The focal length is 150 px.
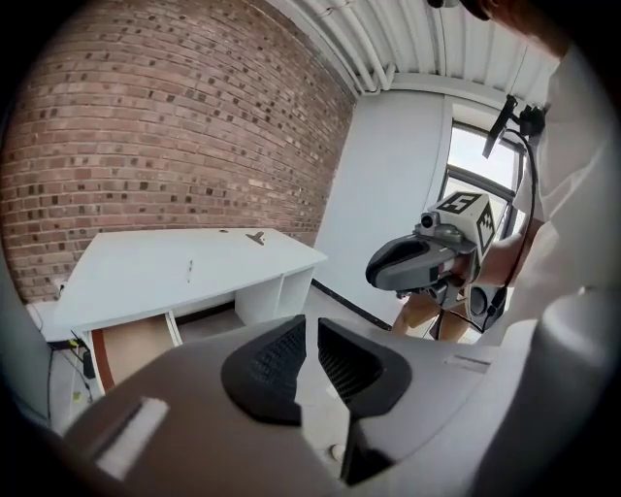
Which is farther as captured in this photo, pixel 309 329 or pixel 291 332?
pixel 309 329

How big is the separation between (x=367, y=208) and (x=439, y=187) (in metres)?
0.775

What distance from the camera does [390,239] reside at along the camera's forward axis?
4.669 ft

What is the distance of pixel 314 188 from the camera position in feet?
4.967

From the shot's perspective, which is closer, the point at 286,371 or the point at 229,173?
the point at 286,371

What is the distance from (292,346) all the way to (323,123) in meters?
1.707

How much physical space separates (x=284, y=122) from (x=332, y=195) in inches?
39.23

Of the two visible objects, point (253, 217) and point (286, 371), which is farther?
point (253, 217)

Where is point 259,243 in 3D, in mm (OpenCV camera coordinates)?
(-301, -20, 851)

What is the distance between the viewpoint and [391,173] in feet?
4.387

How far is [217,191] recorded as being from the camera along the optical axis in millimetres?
809

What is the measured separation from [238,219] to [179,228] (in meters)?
0.406

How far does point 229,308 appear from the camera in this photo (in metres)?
1.165

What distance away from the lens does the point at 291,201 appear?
1.335 metres

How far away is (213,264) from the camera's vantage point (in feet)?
1.672

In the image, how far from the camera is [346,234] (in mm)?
1689

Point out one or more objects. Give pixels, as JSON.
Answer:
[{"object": "desk", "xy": [146, 277]}]

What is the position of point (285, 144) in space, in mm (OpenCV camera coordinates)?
(-192, -819, 1023)
